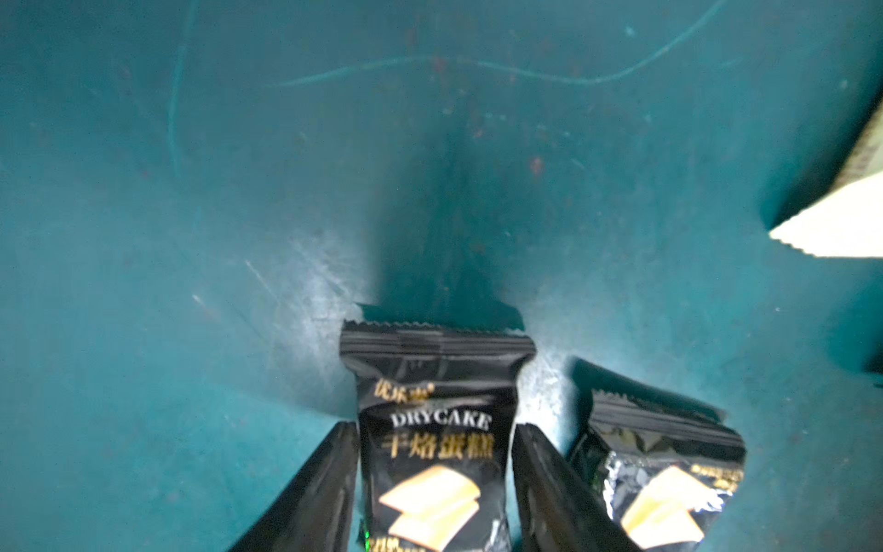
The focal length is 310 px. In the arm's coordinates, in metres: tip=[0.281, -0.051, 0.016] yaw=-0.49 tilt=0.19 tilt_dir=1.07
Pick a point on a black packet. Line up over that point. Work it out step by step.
Black packet: pixel (657, 458)
Going straight down, the gripper lands at: (437, 444)
Offset right in the image ≈ 0.063 m
Offset up in the image ≈ 0.001 m
Image right, in the arm's axes = (cos(yaw), sin(yaw)) = (cos(-0.49), sin(-0.49)) = (0.882, -0.471)
Image up, in the arm's axes = (-sin(yaw), cos(yaw)) = (0.471, 0.882)
Move = offset right × image right + offset up × image up = 0.063 × (0.882, -0.471) + 0.001 × (0.471, 0.882) = (0.056, -0.029) m
Goal = tip + move = (0.281, -0.051) + (0.056, -0.029) = (0.337, -0.080) m
Length of the move = √(0.056² + (-0.029)²) = 0.063 m
Already lined up (within 0.02 m)? 0.063 ≥ 0.02, so no
